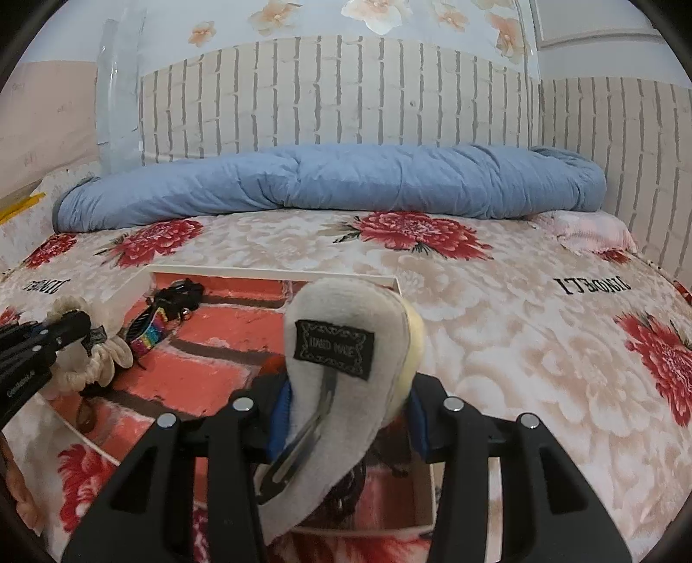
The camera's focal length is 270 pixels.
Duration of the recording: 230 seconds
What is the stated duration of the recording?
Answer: 230 seconds
Work out how far the spot at column 300, row 286 is from the camera's viewpoint. I need it in millimeters.
Answer: around 293 mm
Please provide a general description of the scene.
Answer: A camera looks across a bed covered with a beige floral sheet bearing large red flowers. A shallow container with a brick-patterned interior rests on the bed and holds several small items, while black gripper jaws hold a pale fabric object in the foreground. Behind the bed, the wall is decorated with a pale brick pattern and floral designs.
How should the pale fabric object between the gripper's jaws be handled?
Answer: Grip it gently but securely.
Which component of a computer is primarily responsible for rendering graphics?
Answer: The graphics processing unit (GPU).
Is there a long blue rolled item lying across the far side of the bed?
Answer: Yes, there is.
So is the rainbow strap @ column 149, row 333 further from the camera than 90 mm, would you say? Answer yes or no.
Answer: yes
